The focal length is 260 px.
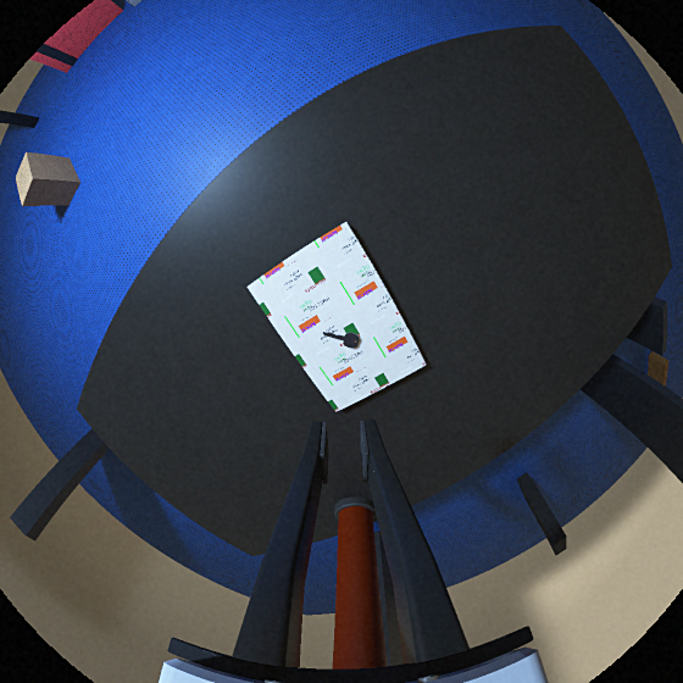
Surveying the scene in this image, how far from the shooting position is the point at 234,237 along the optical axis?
315mm

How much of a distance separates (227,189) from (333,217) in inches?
6.06

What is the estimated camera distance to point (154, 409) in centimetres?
41.8

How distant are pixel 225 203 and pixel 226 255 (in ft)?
0.245

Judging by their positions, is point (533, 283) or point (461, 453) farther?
point (461, 453)

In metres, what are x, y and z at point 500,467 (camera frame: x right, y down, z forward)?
(1.165, 0.924, 1.518)

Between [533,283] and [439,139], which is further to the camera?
[533,283]

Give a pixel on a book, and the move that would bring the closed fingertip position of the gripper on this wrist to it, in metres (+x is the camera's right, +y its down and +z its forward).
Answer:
(342,306), offset (-0.001, -0.095, 0.201)

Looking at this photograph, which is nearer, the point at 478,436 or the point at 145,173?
the point at 478,436

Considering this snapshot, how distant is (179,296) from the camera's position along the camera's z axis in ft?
1.125

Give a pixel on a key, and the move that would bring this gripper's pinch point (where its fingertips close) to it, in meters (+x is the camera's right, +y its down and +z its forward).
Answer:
(345,338), offset (0.004, -0.055, 0.212)

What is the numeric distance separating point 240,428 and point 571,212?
0.691 metres

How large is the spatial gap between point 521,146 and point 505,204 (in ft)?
0.370

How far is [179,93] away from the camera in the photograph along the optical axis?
2.409 ft

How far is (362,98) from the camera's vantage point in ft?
0.806

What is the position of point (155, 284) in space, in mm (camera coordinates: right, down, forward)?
(-294, -90, 336)

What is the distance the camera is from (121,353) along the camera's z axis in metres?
0.377

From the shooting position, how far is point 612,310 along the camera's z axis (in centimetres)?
33.5

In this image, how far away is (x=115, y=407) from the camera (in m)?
0.425
